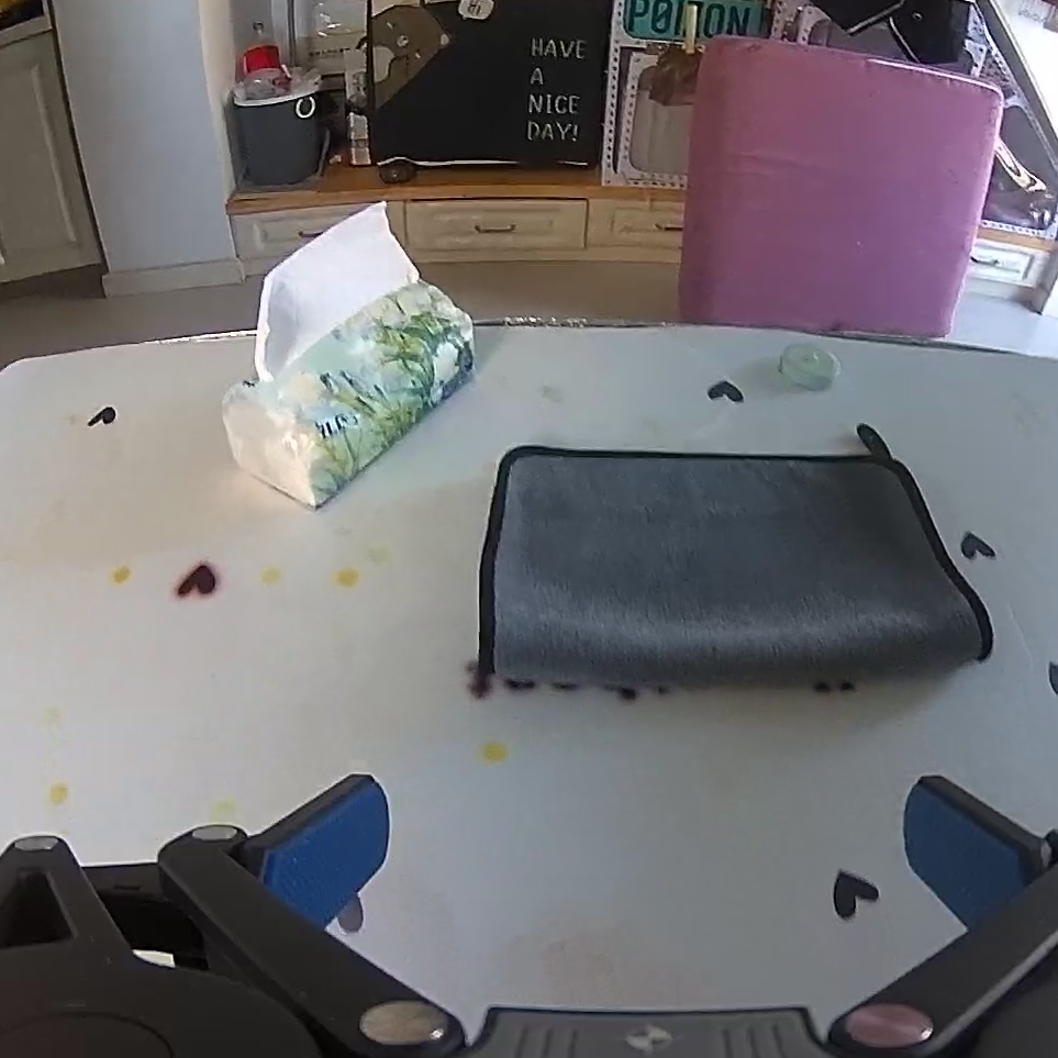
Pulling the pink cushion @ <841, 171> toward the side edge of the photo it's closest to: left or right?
right
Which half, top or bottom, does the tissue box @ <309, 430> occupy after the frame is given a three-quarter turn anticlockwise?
top
